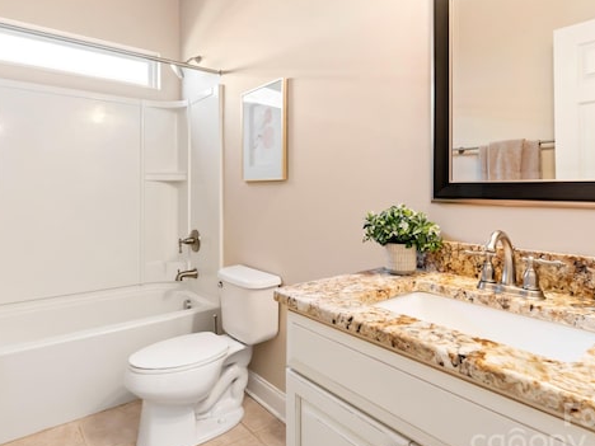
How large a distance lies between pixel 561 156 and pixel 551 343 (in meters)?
0.48

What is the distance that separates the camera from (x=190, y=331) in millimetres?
2357

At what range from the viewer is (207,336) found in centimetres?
204

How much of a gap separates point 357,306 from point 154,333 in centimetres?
168

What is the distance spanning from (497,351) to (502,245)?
48 cm

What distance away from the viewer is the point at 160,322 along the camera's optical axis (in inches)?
88.5

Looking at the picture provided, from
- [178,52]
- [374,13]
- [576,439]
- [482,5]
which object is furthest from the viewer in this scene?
[178,52]

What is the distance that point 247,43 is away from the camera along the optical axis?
2.20m

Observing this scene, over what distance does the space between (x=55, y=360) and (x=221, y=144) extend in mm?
1517

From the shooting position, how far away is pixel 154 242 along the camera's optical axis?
3084mm

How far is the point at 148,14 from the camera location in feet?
9.58

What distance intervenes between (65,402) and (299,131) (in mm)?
1833

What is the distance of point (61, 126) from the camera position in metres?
2.61

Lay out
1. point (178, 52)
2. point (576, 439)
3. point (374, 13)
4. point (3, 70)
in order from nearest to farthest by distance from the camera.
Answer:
point (576, 439), point (374, 13), point (3, 70), point (178, 52)

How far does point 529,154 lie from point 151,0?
306 cm

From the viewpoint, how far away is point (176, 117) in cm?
310

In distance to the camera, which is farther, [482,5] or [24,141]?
[24,141]

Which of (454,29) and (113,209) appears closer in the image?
(454,29)

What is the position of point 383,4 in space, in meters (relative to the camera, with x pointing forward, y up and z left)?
(1.42, 0.84, -0.33)

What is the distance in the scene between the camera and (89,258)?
2767 millimetres

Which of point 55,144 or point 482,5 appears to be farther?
point 55,144

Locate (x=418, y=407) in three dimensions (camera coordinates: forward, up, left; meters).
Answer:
(0.75, -0.36, -0.23)

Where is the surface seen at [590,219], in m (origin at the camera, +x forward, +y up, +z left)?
(0.97, 0.01, -0.74)
